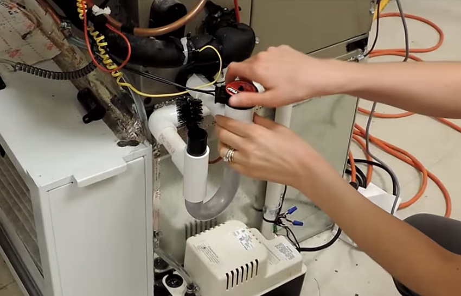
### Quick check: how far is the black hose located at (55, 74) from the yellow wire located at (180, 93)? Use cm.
approximately 18.9 cm

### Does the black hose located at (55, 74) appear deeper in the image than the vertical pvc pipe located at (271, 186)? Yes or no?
no

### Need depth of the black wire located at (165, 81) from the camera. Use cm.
approximately 130.0 cm

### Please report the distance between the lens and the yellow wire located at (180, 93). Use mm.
approximately 1336 mm

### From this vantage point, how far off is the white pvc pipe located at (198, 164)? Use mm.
approximately 1280 mm

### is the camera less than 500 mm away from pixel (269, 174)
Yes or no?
no

